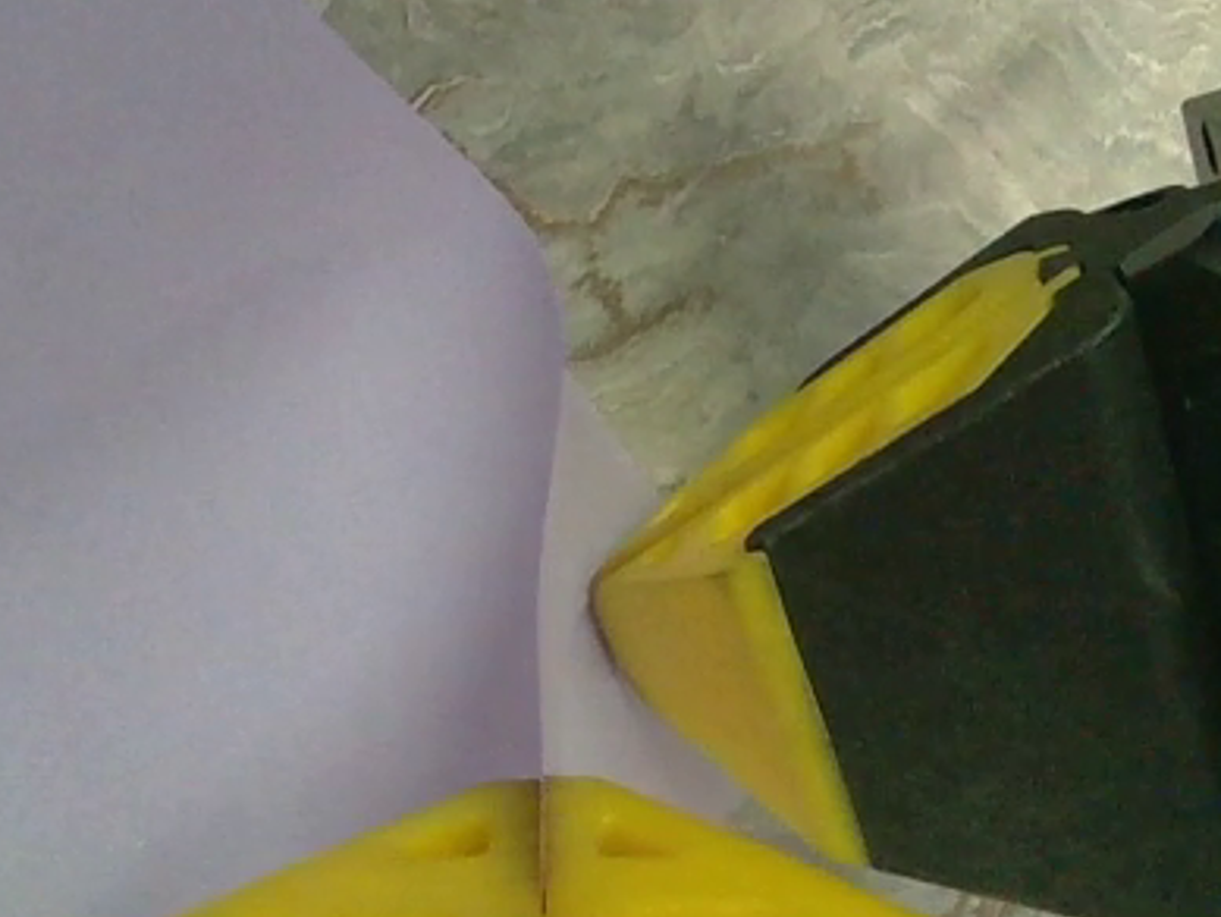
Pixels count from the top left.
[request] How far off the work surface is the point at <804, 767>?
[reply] It's 3.6 centimeters up.
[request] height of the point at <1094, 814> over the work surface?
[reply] It's 5.7 centimeters up.
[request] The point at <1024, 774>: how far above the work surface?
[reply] It's 5.3 centimeters up.
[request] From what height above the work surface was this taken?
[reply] It's 12.2 centimeters up.
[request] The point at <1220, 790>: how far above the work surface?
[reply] It's 6.6 centimeters up.
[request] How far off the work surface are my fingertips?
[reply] The drop is 4.3 centimeters.
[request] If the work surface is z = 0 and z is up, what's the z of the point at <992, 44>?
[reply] It's 0.0 centimeters up.
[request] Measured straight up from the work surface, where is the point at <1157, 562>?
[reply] It's 6.7 centimeters up.
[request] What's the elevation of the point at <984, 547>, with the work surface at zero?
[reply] Its height is 5.7 centimeters.
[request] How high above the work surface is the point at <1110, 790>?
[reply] It's 5.9 centimeters up.
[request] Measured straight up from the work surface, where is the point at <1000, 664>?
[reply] Its height is 5.5 centimeters.
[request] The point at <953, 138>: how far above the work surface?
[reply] Its height is 0.0 centimeters.
